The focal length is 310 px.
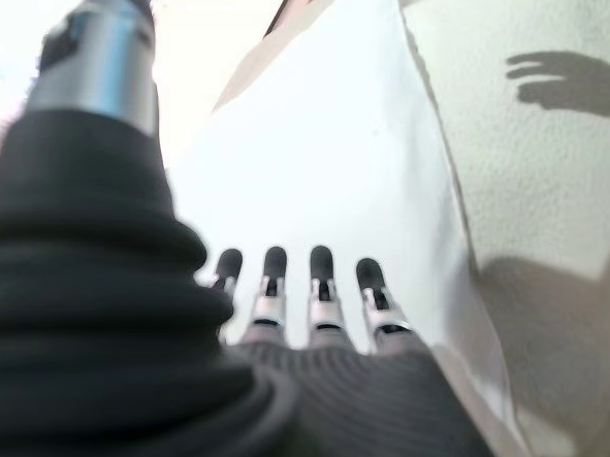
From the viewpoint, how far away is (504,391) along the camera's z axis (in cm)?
31.4

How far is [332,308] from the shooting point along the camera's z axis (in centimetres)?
12.1

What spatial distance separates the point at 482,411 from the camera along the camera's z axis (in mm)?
308

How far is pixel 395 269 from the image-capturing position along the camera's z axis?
351 mm

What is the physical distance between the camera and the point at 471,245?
1.210 feet

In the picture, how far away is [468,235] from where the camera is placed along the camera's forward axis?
37.2cm

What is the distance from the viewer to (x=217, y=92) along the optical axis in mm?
3190

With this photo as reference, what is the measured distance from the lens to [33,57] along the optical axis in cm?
218.2

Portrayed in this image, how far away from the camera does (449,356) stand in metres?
0.320
